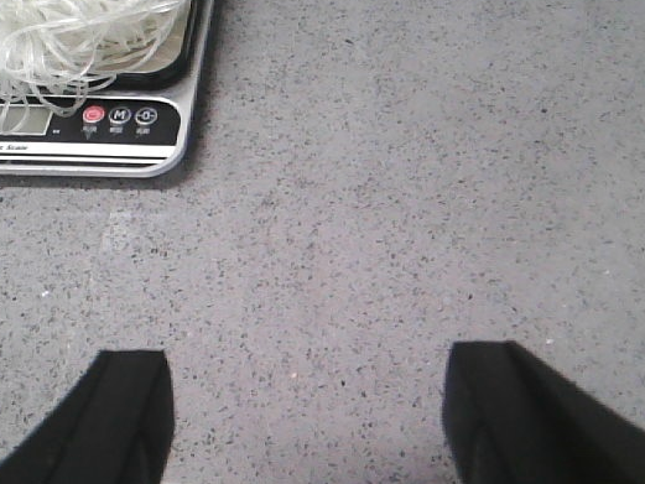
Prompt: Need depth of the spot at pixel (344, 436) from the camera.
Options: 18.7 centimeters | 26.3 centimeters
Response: 26.3 centimeters

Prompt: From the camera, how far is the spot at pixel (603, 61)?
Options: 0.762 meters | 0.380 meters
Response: 0.380 meters

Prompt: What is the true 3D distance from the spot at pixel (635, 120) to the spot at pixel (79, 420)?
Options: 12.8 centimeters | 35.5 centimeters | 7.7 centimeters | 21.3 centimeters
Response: 35.5 centimeters

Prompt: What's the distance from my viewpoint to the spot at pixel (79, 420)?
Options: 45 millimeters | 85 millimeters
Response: 85 millimeters

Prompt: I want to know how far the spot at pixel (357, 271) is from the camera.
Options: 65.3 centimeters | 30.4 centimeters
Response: 30.4 centimeters

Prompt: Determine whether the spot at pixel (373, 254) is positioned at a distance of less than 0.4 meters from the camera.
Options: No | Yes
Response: Yes

